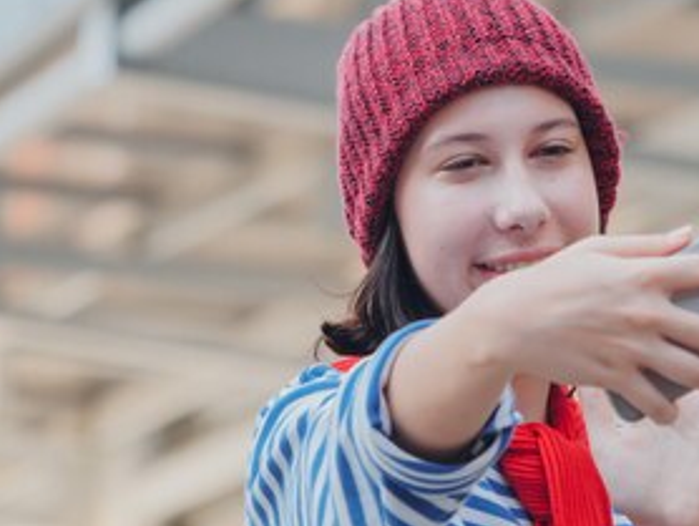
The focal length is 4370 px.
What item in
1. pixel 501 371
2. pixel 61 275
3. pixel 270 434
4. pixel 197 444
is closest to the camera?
pixel 501 371

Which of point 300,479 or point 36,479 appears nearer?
point 300,479

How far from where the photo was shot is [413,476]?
2.55m

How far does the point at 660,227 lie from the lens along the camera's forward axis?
2174 cm

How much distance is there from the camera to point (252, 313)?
84.9ft

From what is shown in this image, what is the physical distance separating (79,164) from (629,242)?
1810 centimetres

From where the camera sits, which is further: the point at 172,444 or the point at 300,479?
the point at 172,444

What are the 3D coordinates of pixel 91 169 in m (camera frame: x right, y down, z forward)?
(-1.22, -0.44, 20.67)

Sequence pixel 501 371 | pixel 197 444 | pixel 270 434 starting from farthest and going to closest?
1. pixel 197 444
2. pixel 270 434
3. pixel 501 371

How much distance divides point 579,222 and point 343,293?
1.77 ft

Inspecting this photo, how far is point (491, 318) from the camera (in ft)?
8.02

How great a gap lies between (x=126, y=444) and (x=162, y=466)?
0.50 m

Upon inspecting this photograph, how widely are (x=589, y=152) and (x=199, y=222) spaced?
59.7ft

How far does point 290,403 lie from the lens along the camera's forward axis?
9.54 ft

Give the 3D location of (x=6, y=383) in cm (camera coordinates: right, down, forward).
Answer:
(-219, 77, 2787)

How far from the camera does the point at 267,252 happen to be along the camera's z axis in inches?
927

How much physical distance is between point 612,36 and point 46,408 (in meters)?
11.2

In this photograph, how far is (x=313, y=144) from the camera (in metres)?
20.3

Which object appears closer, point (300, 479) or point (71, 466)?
point (300, 479)

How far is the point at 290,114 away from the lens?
15976mm

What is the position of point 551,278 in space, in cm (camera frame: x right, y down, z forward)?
(11, 1, 244)

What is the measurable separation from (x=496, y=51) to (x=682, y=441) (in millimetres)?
304

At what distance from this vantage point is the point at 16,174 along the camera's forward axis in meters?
20.4
